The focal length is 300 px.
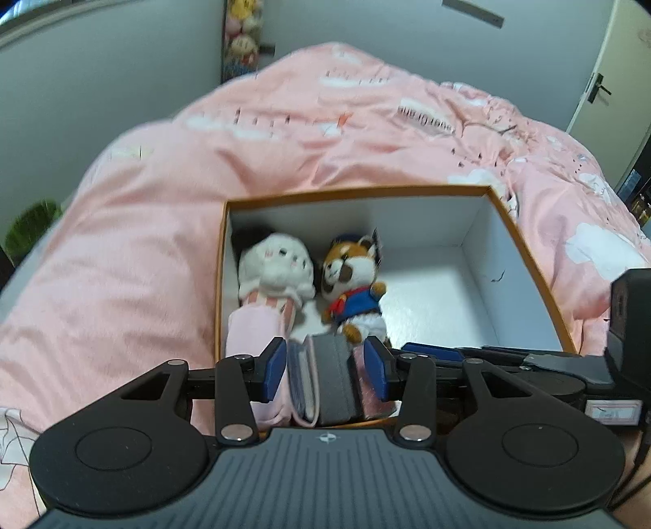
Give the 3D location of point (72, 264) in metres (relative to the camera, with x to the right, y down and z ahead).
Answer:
(-0.223, -0.007, 0.196)

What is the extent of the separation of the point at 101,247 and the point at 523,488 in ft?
0.975

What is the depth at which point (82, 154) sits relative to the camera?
38.12 inches

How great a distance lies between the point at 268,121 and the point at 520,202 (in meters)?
0.527

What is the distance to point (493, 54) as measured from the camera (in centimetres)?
137.7

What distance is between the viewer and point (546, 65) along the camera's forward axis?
49.94 inches

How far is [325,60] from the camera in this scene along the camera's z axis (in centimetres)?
90.0

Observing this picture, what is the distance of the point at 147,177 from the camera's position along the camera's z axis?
279 mm

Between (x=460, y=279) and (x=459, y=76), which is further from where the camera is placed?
(x=459, y=76)

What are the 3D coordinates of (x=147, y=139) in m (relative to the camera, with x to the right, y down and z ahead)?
(-0.239, -0.177, 0.325)

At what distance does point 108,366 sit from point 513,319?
384 millimetres

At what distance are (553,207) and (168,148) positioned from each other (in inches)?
24.37

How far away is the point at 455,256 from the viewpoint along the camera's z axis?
399mm

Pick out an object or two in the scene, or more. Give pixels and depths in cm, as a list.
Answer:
- box floor (440, 297): 36.4 cm
- white plush toy (277, 269): 29.0 cm
- pink quilt (163, 204): 27.3 cm

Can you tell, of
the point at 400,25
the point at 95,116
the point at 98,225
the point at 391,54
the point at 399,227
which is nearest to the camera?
the point at 98,225

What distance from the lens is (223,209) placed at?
0.911ft

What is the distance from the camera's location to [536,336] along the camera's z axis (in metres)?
0.260

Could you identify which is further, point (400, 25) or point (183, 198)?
point (400, 25)
